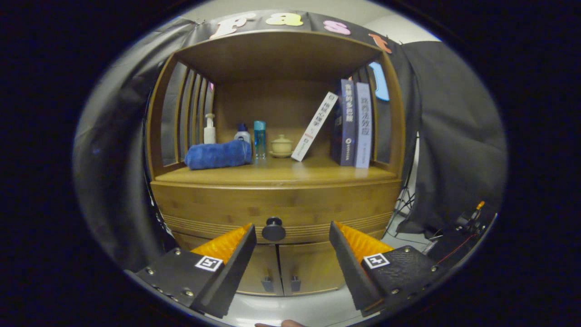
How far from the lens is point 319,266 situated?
0.302m

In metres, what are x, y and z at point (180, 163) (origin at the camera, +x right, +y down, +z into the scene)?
(-0.307, -0.019, 0.315)

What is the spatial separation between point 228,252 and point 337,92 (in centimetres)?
47.5

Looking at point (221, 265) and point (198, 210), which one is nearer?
point (221, 265)

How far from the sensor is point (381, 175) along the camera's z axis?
27.8 cm

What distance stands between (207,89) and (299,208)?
0.572 m

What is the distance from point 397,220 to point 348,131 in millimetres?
1076

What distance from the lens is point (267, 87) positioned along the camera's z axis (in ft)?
1.682

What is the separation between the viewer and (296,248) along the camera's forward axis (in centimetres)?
27.3

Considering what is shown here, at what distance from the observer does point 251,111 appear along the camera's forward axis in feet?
1.746

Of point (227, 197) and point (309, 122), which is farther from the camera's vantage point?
point (309, 122)

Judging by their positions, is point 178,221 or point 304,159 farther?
point 304,159

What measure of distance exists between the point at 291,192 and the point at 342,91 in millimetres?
318

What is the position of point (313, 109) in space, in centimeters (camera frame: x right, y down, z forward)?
(7.8, -28.1, 55.7)

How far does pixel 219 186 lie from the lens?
0.759 feet

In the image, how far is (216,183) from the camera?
0.236 metres

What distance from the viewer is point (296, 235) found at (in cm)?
26.3

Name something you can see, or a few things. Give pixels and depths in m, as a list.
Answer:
- small lidded cup (281, 146): 0.474 m
- rolled blue towel (219, 155): 0.318 m
- drawer (277, 206): 0.245 m
- countertop (277, 175): 0.284 m
